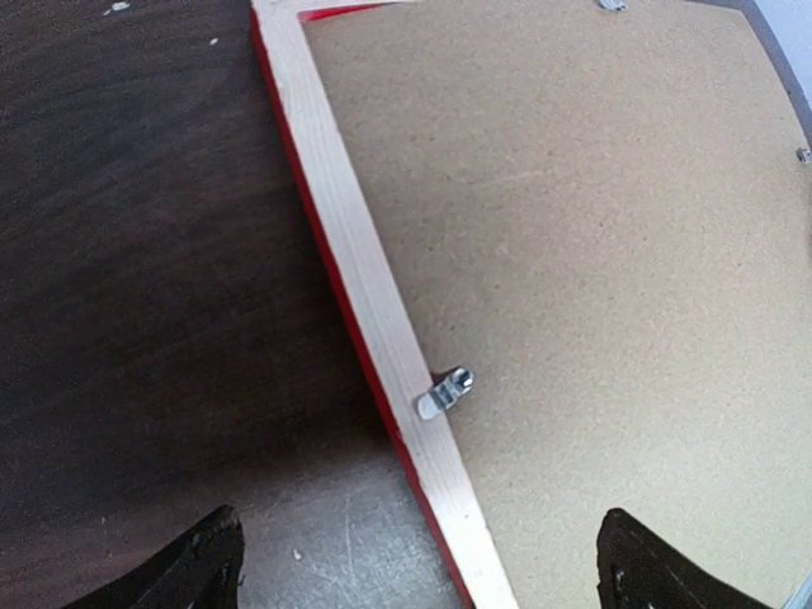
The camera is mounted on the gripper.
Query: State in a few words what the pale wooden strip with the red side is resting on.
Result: A dark wooden surface
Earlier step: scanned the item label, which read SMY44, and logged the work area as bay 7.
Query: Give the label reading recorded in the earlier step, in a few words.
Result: SMY44
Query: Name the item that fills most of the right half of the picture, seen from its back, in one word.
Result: Frame
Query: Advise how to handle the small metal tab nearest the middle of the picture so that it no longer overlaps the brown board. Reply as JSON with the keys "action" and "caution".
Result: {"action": "push the end over the board sideways so the tab swings off it", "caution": "use light force so the tab does not bend and the board is not scratched"}
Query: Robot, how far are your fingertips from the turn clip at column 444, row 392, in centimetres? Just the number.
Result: 5.3
